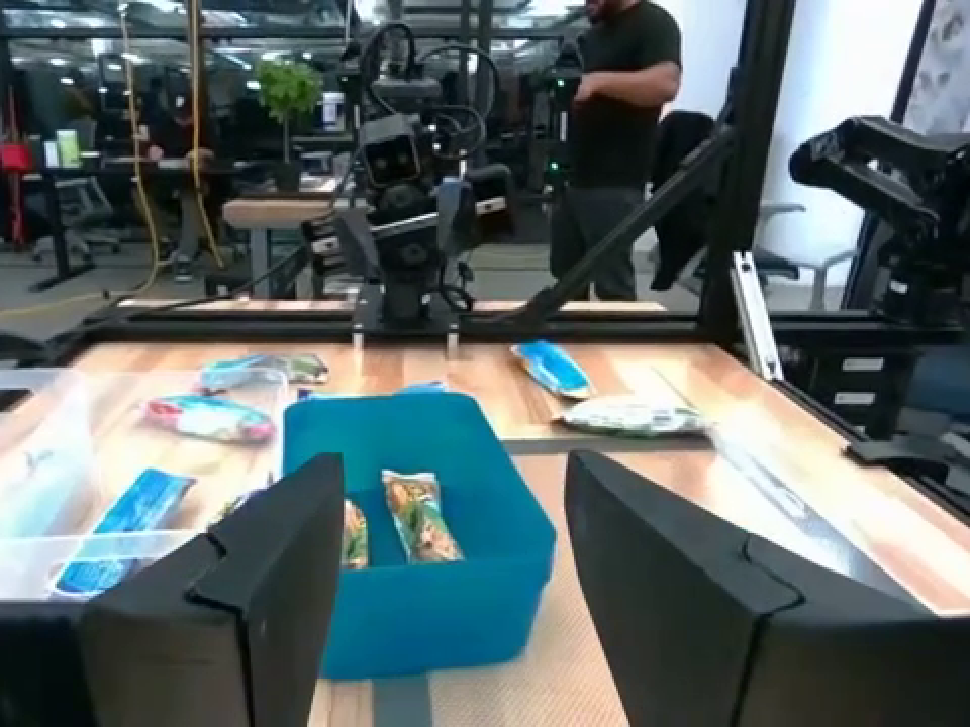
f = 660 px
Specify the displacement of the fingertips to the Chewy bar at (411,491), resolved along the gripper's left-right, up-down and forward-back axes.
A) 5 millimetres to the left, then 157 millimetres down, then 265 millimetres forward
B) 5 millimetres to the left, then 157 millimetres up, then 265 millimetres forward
A)
